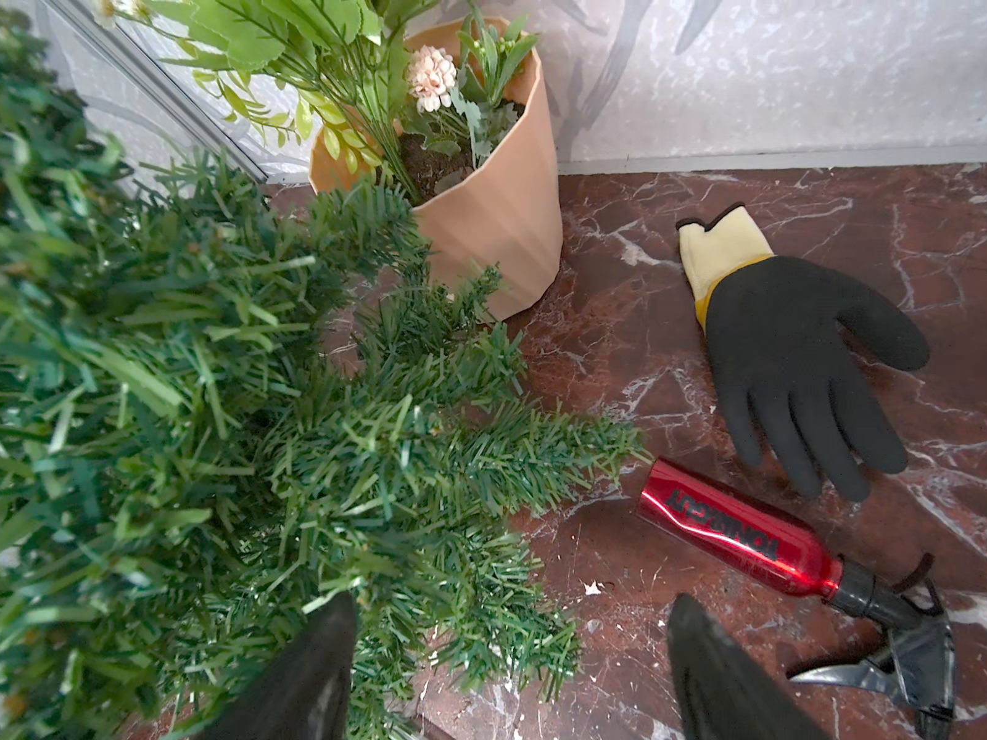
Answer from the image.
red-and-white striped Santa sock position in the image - No red-and-white striped Santa sock in view
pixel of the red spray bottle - [736, 532]
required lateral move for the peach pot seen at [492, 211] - Left
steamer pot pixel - No steamer pot in this image
